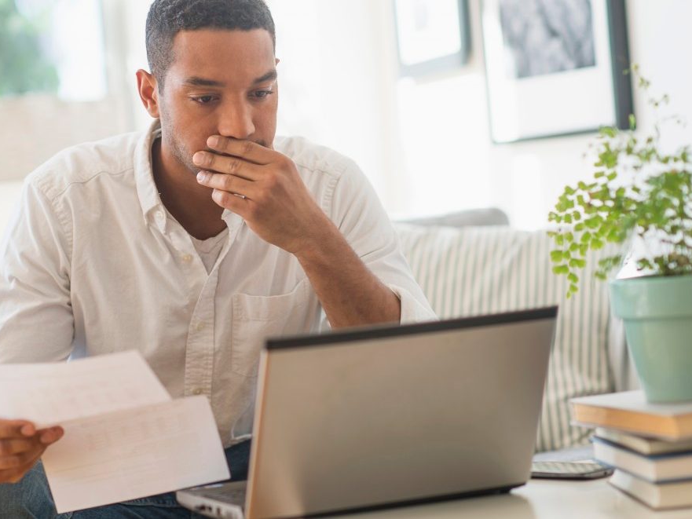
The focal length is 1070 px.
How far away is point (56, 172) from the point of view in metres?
1.61

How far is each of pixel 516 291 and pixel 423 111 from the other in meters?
1.24

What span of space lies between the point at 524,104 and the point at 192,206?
1.31m

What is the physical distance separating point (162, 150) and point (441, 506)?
31.8 inches

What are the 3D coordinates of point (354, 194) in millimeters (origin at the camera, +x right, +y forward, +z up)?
(14, 1689, 103)

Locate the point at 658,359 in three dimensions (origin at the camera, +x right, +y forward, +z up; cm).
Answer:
(30, 104, -10)

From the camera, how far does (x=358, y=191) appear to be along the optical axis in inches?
66.7

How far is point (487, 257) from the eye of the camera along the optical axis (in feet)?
7.27

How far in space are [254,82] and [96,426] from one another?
57 centimetres

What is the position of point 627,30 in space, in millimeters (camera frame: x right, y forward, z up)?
(608, 2331, 495)

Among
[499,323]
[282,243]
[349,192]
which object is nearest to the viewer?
[499,323]

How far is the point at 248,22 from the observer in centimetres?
149

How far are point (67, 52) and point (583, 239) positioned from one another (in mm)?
3229

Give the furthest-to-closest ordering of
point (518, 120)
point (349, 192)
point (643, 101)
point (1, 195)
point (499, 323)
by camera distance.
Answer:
point (1, 195) > point (518, 120) > point (643, 101) > point (349, 192) > point (499, 323)

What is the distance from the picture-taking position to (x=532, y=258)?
2.19 meters

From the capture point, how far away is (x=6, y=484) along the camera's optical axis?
128 cm

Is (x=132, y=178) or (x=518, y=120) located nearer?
(x=132, y=178)

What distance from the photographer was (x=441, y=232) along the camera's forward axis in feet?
7.52

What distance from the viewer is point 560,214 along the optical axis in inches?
44.7

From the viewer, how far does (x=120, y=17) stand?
403 cm

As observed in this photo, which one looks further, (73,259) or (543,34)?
(543,34)

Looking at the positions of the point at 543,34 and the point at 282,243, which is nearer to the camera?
the point at 282,243

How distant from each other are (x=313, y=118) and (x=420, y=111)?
0.54m
